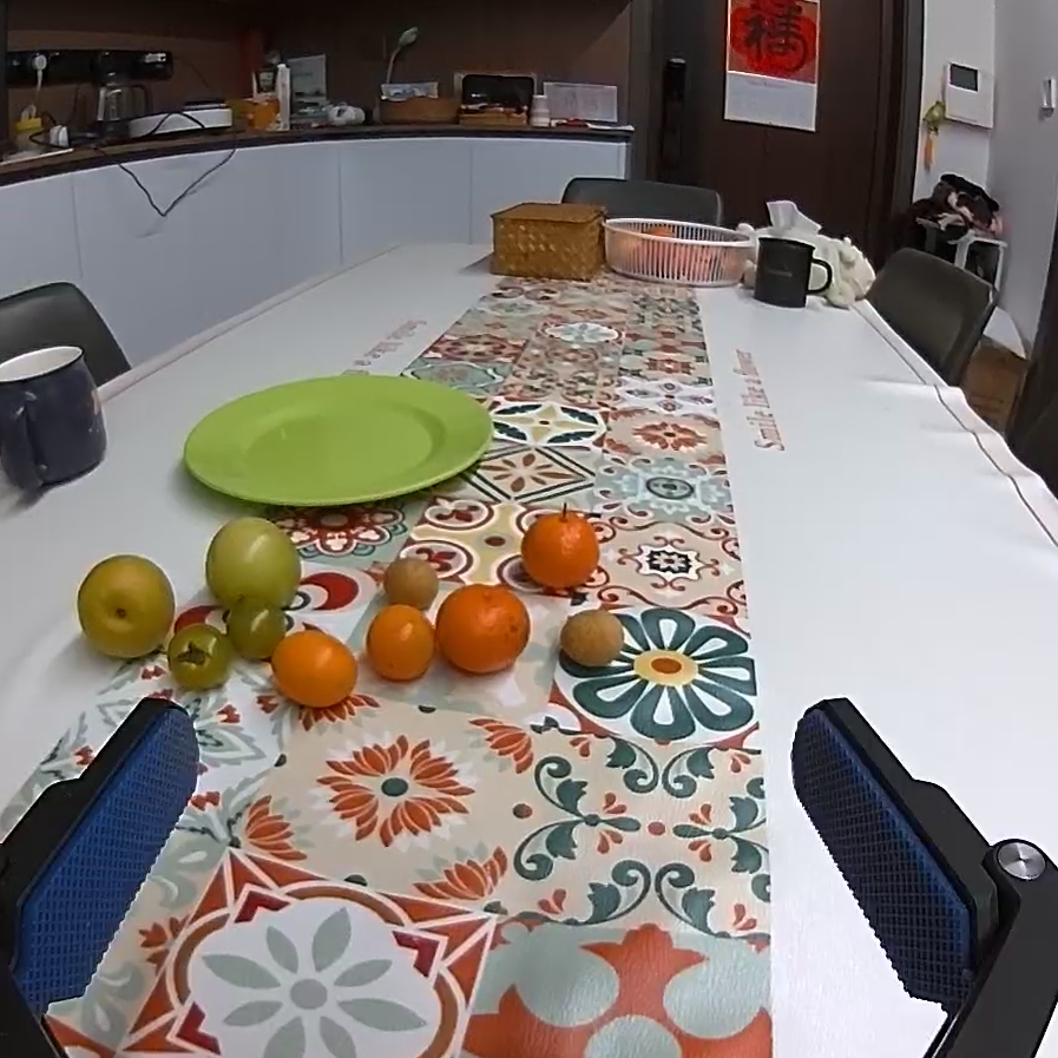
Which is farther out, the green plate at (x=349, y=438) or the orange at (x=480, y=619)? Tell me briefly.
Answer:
I think the green plate.
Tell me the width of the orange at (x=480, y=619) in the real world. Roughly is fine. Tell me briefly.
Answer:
I'd say 40 millimetres.
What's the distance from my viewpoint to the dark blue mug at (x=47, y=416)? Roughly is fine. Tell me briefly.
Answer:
It's roughly 443 millimetres from the lens.
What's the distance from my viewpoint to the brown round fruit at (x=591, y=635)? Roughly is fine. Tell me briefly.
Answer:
Around 312 millimetres.
